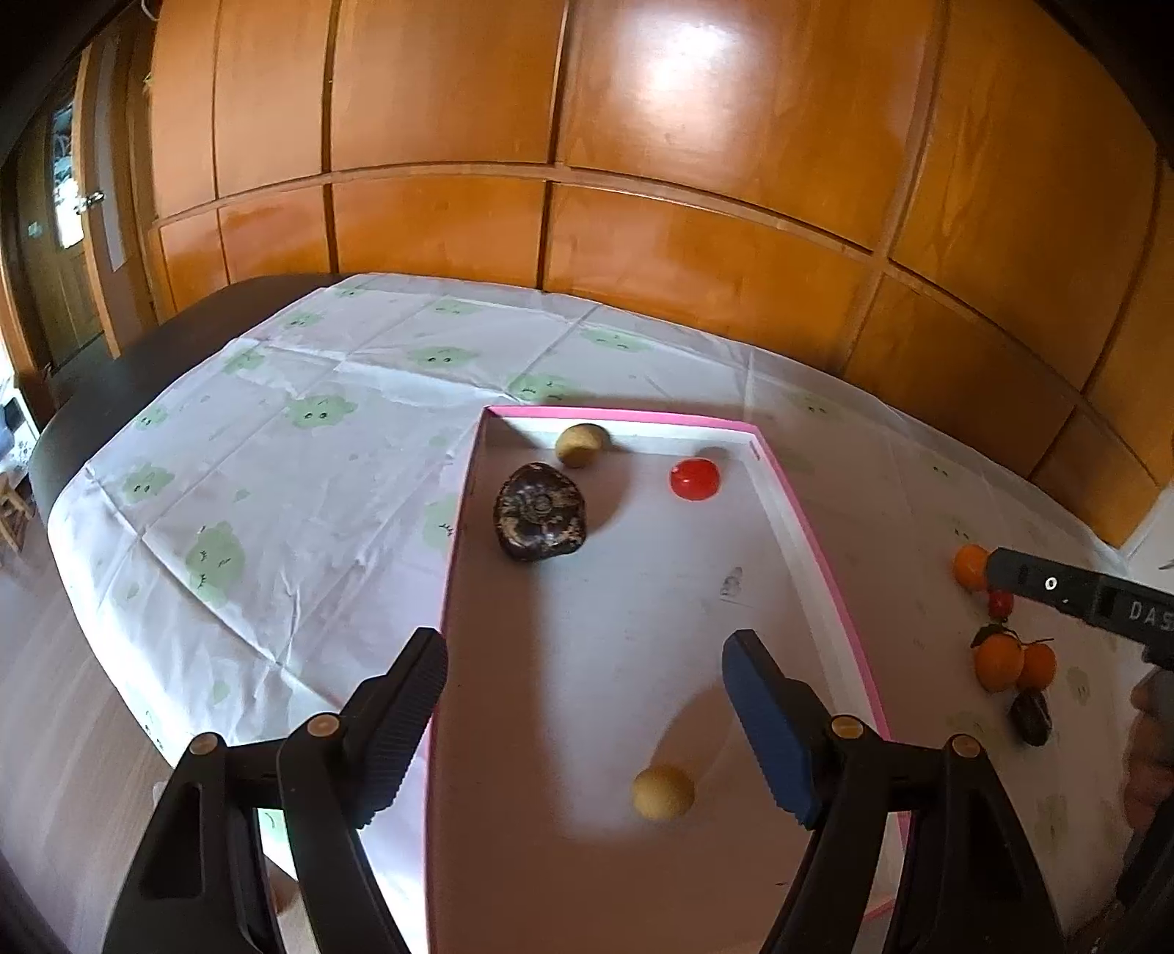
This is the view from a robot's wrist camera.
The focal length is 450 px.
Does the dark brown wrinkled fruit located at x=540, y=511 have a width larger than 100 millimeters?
nope
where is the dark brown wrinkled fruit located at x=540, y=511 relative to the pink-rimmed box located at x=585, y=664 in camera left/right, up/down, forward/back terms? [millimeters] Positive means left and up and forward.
22, 70, 26
